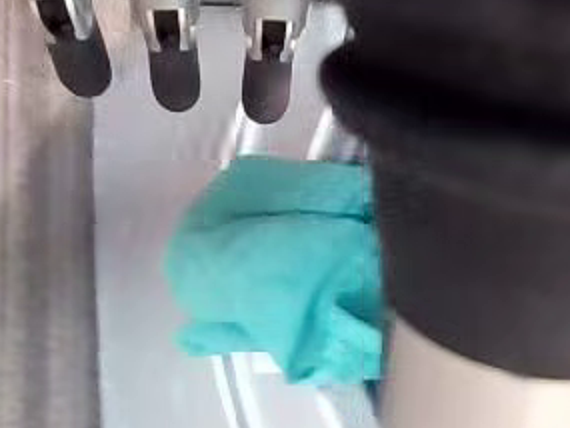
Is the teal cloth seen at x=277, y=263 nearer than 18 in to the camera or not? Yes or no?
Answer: yes
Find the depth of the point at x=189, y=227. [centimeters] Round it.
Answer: 40 cm
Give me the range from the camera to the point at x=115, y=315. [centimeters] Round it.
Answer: 51 cm
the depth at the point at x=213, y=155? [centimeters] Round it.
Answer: 42 cm
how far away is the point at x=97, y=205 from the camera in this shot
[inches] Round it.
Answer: 22 in
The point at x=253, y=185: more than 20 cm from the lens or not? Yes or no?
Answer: yes
